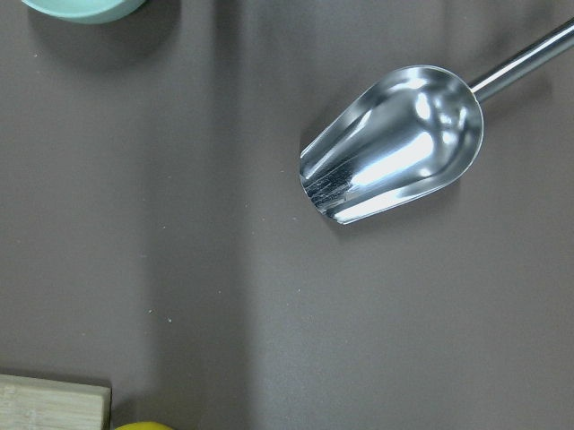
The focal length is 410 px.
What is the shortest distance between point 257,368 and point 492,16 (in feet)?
1.21

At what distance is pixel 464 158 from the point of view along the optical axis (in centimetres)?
31.9

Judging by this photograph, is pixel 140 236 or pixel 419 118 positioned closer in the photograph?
pixel 419 118

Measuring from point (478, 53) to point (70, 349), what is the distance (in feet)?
1.46

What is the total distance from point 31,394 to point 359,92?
0.39m

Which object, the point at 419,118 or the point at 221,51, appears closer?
the point at 419,118

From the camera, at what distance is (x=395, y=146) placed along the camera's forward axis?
1.099ft

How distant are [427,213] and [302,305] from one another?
0.445ft

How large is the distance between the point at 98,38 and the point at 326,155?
225mm

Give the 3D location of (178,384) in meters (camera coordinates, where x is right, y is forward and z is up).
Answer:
(-0.099, 0.372, -0.154)

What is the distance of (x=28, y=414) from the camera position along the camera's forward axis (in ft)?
1.18

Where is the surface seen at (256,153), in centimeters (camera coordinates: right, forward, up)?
(-2.7, 36.2, 5.3)

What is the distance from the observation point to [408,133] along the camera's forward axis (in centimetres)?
33.4

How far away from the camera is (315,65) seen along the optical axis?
14.10 inches

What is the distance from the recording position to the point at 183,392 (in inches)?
14.65

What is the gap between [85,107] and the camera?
0.36 metres

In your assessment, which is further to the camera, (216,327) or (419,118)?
(216,327)

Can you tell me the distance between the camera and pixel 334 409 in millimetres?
369

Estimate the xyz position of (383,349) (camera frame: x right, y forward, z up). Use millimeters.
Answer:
(84, 366, -120)

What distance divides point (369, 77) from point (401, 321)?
21.4 cm

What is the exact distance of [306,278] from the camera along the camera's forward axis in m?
0.36
